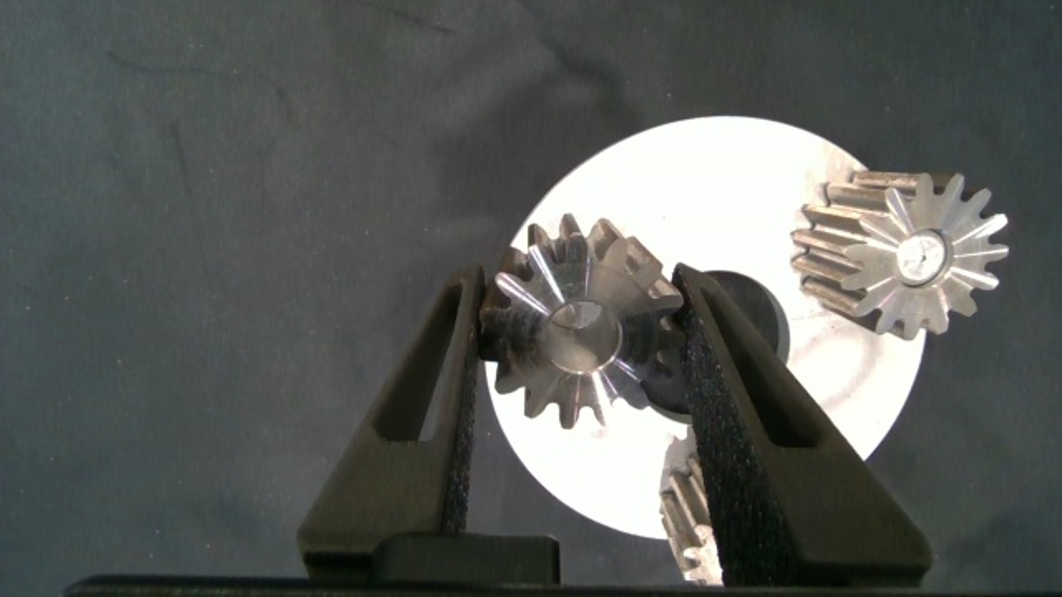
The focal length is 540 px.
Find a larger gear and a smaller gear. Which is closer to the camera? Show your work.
Larger gear: pixel (581, 304), depth: about 10.9 cm
Smaller gear: pixel (898, 247), depth: about 13.7 cm
Compare the depths: 10.9 < 13.7
Closer: larger gear
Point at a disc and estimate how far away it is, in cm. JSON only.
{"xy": [702, 188], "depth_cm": 15.7}
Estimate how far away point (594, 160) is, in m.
0.153
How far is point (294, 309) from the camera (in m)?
0.170
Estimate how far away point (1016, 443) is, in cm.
19.3
